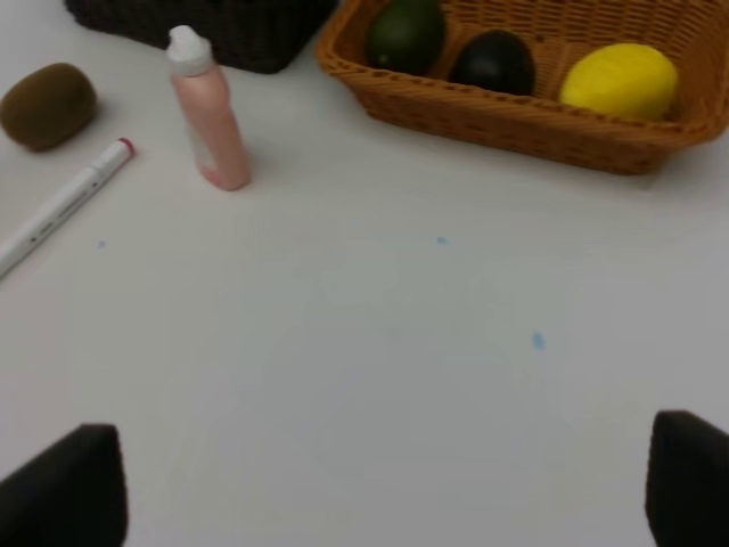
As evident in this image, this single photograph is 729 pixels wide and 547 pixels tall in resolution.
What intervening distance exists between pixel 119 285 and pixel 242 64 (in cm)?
24.1

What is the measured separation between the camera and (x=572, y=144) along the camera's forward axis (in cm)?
48.5

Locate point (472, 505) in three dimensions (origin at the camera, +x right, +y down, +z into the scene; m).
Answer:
(0.058, 0.121, 0.370)

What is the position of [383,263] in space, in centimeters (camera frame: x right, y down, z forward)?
(1.4, -1.0, 47.6)

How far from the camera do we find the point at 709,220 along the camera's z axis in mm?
482

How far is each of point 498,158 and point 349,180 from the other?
11.7 cm

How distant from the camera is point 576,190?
0.507 meters

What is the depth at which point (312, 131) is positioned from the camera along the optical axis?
56.6cm

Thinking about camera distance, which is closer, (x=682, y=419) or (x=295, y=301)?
(x=682, y=419)

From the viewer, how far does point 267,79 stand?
61.3cm

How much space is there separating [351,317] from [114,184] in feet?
0.759

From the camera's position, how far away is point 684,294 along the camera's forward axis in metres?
0.445

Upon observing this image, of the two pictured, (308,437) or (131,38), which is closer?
(308,437)

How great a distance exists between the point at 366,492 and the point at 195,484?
0.315 ft

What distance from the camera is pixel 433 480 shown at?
37.9 centimetres

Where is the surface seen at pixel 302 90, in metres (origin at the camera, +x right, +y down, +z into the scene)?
(-0.053, -0.163, 0.599)

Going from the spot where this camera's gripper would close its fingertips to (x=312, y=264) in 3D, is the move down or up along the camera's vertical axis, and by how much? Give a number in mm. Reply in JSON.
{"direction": "up", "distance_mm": 40}

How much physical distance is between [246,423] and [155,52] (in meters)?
0.400

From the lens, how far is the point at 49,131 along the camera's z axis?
1.786 feet

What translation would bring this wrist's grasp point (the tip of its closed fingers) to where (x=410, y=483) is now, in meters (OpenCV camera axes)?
(0.022, 0.082, 0.260)

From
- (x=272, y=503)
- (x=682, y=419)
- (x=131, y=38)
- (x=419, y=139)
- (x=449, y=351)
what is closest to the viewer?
(x=682, y=419)

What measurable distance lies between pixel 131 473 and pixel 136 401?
0.151 ft

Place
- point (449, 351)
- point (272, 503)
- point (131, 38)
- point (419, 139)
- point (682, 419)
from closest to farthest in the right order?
point (682, 419) < point (272, 503) < point (449, 351) < point (419, 139) < point (131, 38)

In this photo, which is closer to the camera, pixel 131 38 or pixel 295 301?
pixel 295 301

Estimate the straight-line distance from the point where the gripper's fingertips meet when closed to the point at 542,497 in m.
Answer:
0.280

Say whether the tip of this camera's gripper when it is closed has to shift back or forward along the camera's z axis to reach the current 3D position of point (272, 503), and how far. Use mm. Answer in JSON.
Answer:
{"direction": "forward", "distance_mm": 258}

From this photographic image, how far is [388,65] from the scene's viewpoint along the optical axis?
53.7 cm
